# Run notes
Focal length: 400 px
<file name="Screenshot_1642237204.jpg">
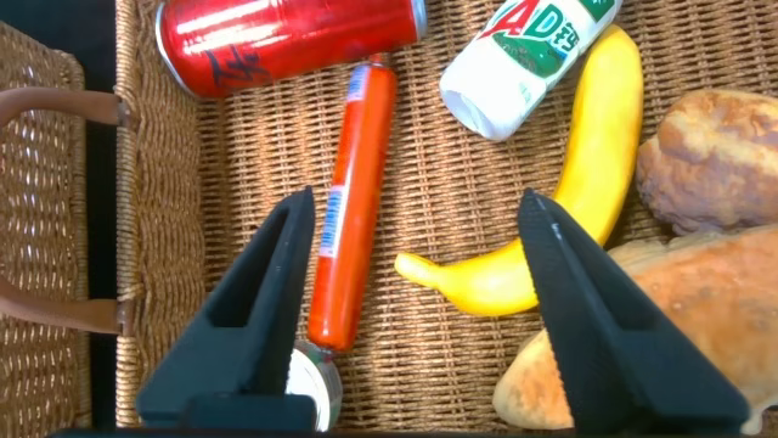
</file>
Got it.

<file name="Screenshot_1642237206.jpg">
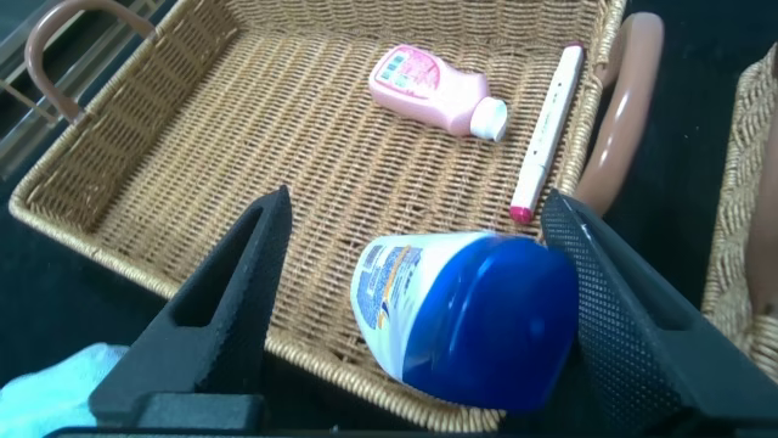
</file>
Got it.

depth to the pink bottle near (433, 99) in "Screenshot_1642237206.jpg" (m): 0.29
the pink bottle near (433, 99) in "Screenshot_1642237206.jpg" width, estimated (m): 0.04
